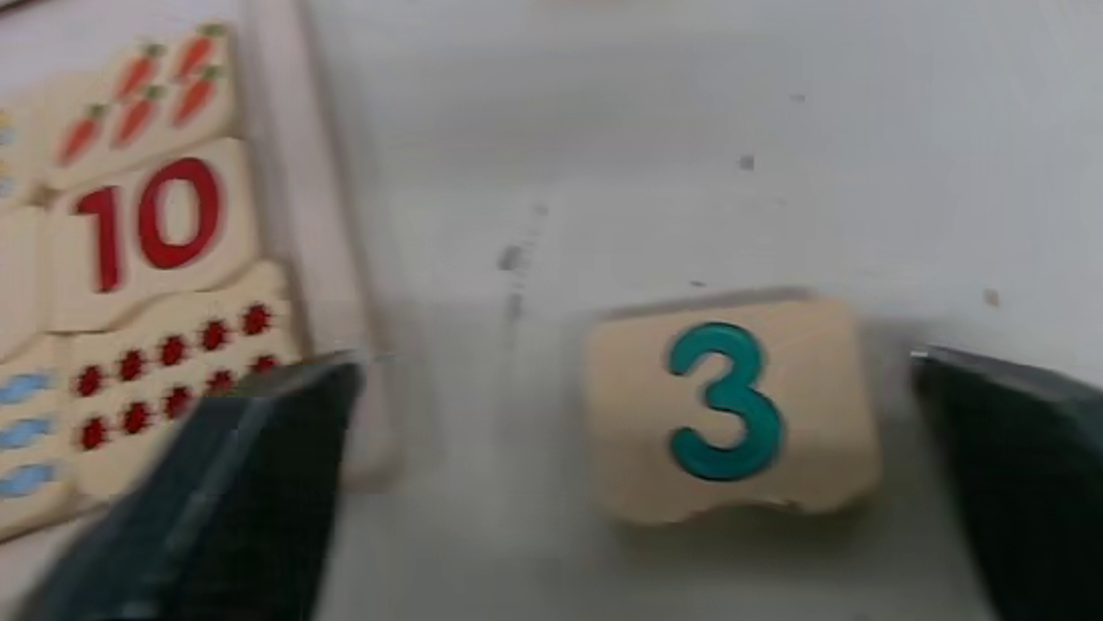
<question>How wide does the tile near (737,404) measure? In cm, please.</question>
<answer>approximately 3.6 cm</answer>
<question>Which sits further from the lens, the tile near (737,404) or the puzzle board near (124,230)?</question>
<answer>the puzzle board</answer>
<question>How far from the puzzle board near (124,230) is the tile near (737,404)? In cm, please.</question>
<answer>approximately 10.1 cm</answer>
